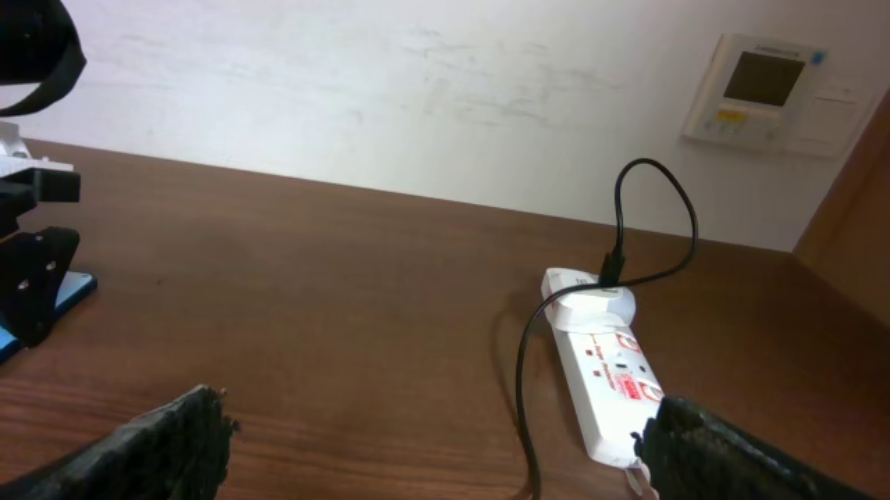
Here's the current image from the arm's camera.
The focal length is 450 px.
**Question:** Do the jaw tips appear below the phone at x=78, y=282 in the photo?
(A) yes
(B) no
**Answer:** A

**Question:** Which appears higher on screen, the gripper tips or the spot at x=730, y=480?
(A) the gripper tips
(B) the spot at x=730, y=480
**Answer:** A

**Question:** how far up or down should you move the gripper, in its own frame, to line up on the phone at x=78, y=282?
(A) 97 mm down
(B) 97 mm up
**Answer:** A

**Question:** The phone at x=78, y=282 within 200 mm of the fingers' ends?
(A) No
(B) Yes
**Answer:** A

